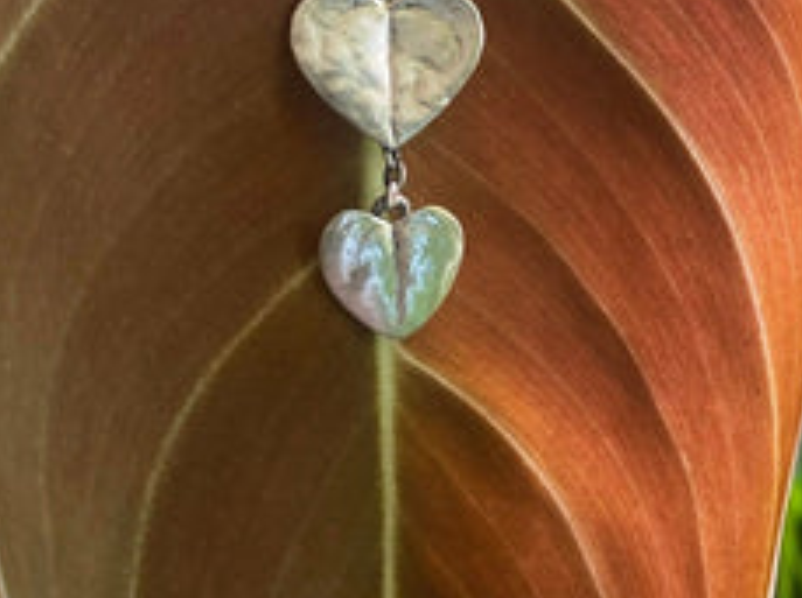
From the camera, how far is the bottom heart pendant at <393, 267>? ~209 millimeters
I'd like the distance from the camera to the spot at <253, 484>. ~215 millimeters
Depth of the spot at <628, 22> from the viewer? ~218 millimeters
